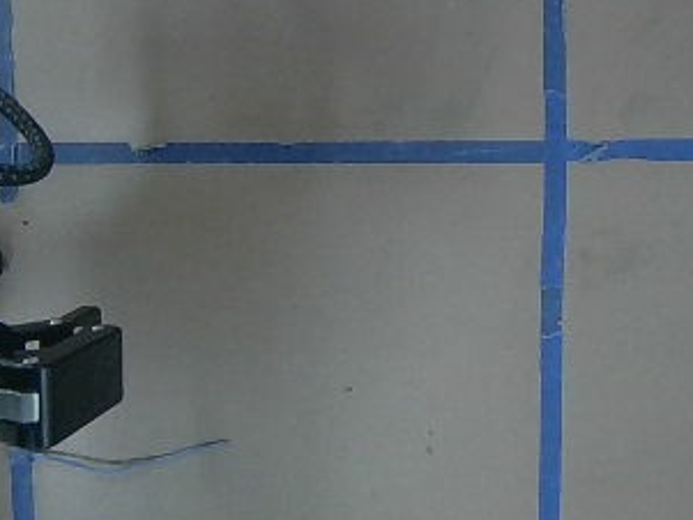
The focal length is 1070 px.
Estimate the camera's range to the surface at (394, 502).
around 507mm

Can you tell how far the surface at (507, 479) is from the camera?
around 501mm

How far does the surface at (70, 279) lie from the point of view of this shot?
around 500mm

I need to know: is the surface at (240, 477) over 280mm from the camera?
yes

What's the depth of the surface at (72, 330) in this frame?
around 399mm

